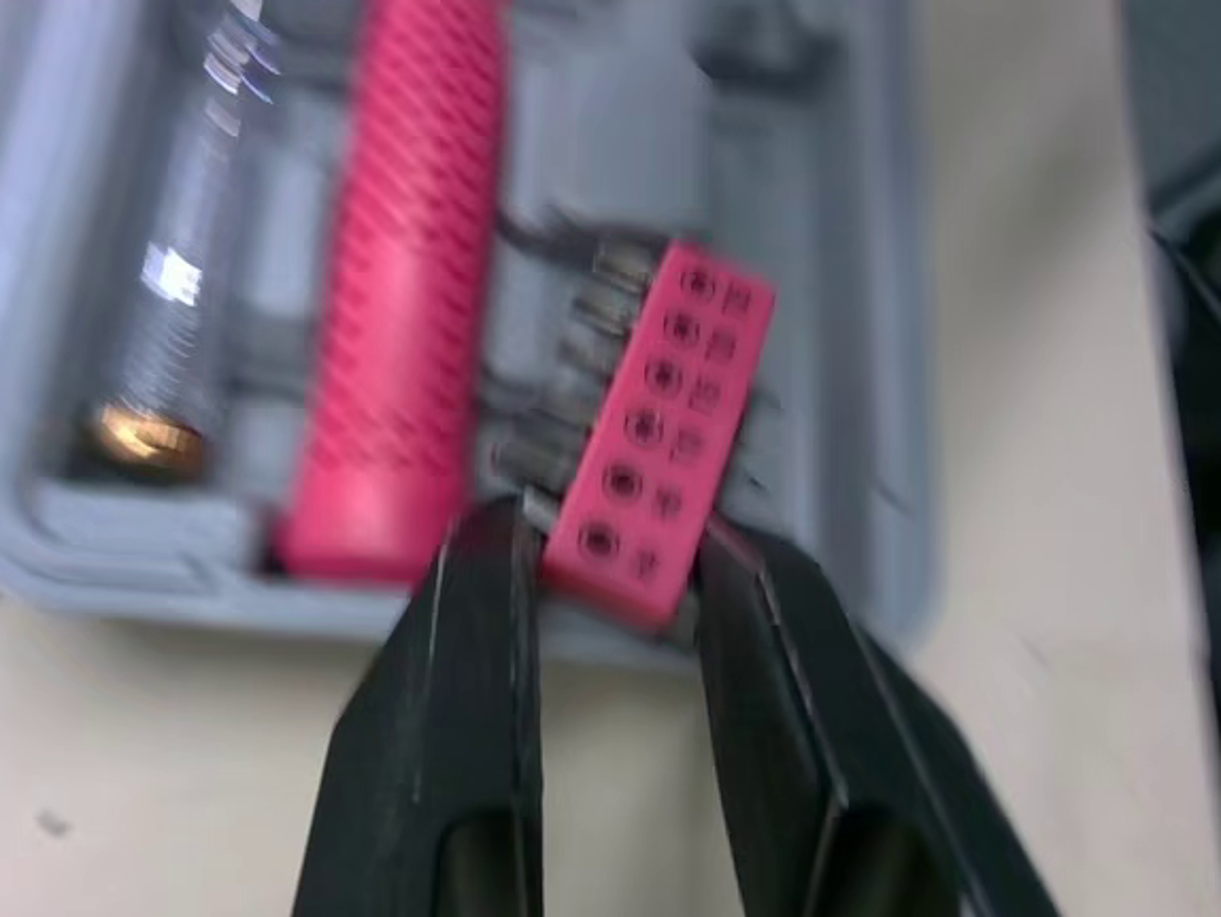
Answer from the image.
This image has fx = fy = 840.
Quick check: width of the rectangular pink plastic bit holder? 17 mm
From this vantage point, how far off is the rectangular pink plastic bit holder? 100 mm
